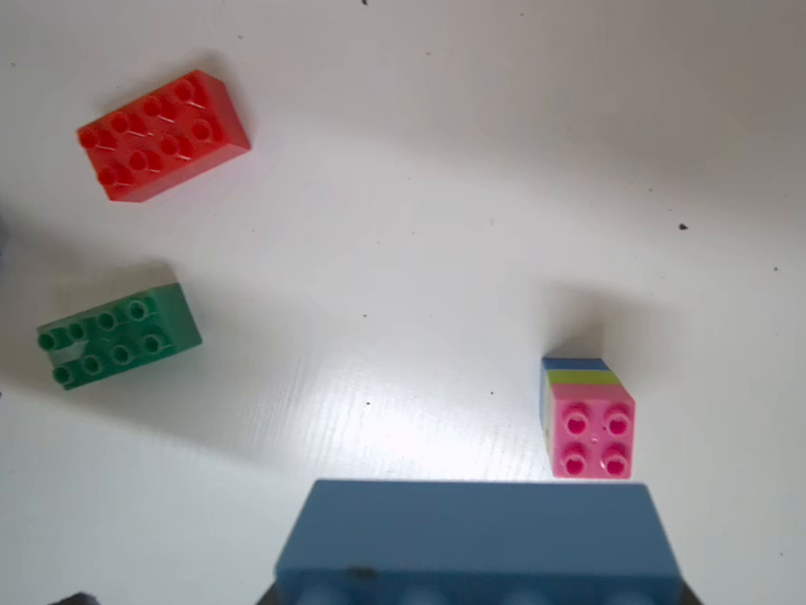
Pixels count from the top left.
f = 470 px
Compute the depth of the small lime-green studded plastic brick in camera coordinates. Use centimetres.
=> About 22.7 cm.
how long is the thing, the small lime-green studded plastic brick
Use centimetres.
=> About 7.1 cm.
